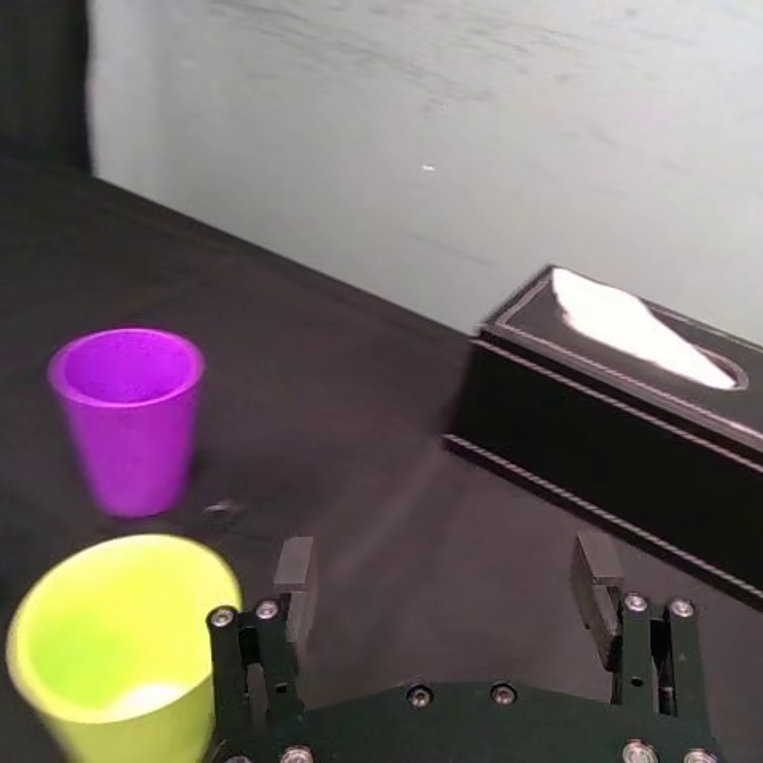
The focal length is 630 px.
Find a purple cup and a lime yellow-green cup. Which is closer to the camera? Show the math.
Purple cup: at (124, 382), depth ~ 32.9 cm
Lime yellow-green cup: at (107, 639), depth ~ 22.4 cm
Comparison: 22.4 < 32.9
Closer to the camera: lime yellow-green cup
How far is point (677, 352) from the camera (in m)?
0.360
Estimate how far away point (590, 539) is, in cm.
17.2
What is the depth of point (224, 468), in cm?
36.4
